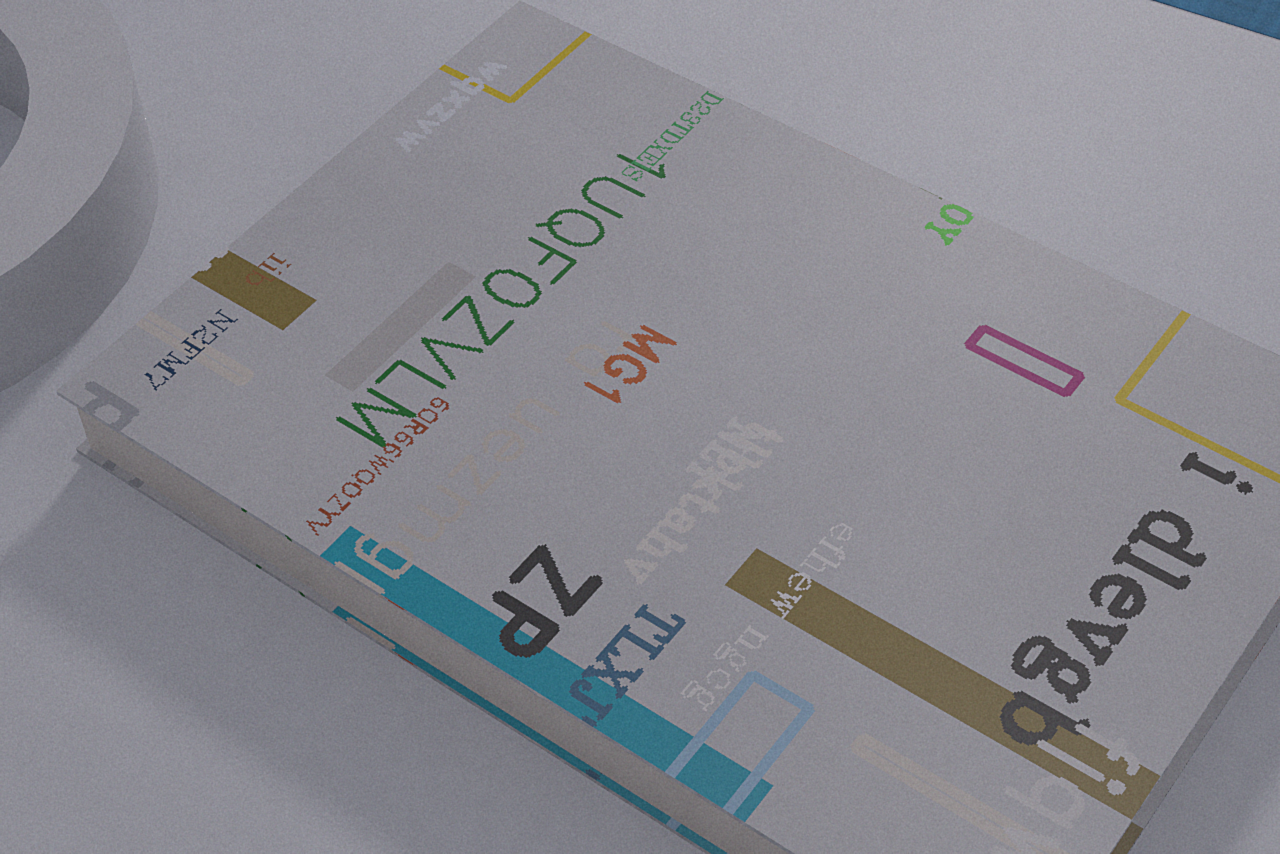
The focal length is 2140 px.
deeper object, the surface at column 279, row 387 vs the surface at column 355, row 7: surface at column 355, row 7
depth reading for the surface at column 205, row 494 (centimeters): 34.4
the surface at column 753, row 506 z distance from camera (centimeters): 33.3
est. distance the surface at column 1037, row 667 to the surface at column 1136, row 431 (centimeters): 4.9
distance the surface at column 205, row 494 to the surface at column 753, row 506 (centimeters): 8.8
